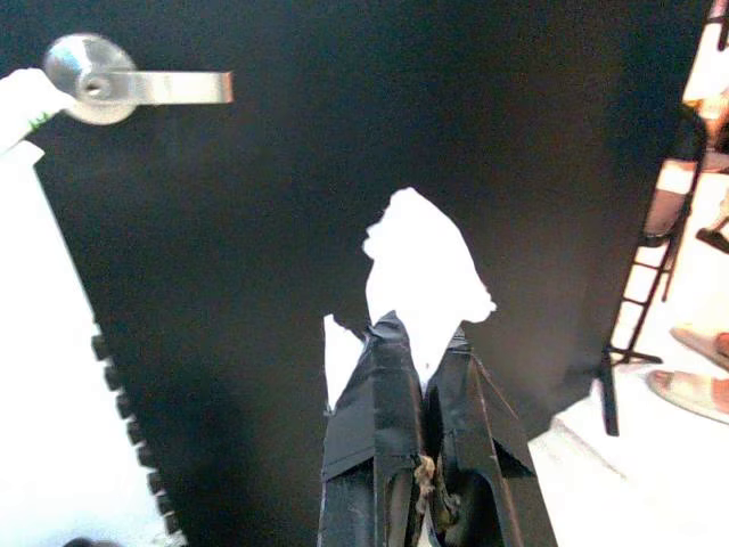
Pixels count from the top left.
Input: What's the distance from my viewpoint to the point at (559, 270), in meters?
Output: Roughly 0.831 m
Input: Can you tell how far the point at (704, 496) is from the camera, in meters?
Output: Roughly 0.937 m
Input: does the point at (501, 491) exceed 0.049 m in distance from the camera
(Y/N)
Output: Y
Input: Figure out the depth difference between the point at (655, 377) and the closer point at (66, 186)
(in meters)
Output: Roughly 0.792 m
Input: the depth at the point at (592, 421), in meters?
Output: Roughly 1.095 m
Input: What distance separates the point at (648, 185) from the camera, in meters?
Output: Roughly 0.871 m
